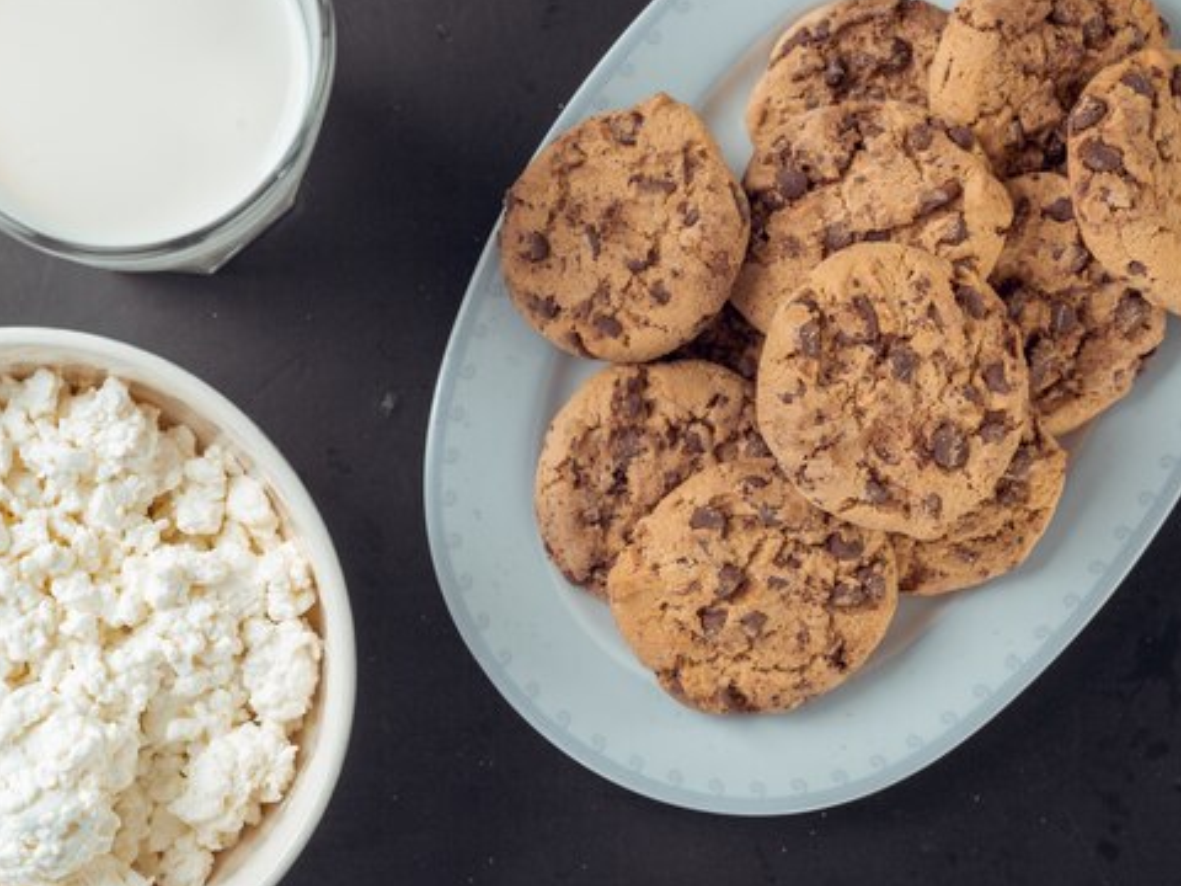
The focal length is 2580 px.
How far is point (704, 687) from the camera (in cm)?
54.4
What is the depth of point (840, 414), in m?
0.518
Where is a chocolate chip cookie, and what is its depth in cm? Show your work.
Position in the image: (894, 390)
Edges: (857, 247), (931, 537)
Apparent span = √((931 - 857)² + (537 - 247)²) = 299 px
Physical span ≈ 6.0 cm
Distance = focal length × physical span / apparent span = 2580 × 6.0 / 299 = 51.8 cm
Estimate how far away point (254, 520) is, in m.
0.517
